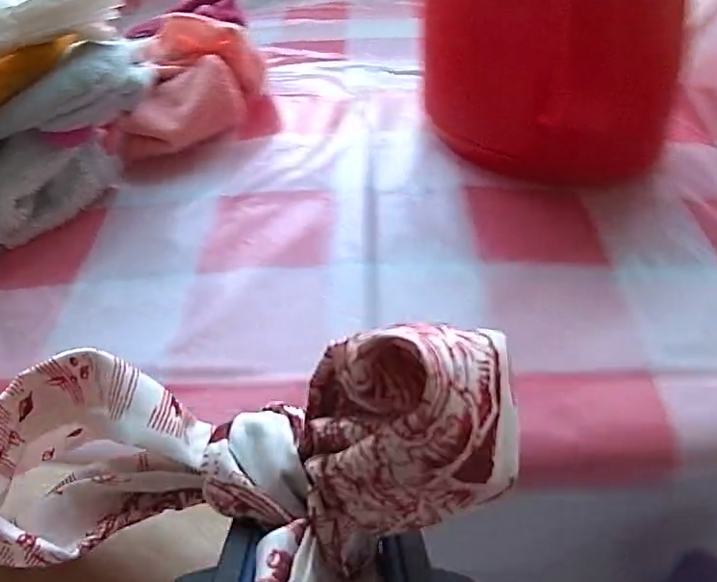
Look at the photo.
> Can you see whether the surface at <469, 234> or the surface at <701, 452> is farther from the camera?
surface at <469, 234>
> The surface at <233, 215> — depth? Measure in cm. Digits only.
25.9
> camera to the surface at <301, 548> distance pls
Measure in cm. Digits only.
9.2
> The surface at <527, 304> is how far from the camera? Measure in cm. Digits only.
21.0
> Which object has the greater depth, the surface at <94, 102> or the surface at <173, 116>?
surface at <173, 116>
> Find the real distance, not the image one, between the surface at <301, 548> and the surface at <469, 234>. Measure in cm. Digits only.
17.2
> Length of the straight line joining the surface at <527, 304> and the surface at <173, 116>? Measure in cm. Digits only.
19.3
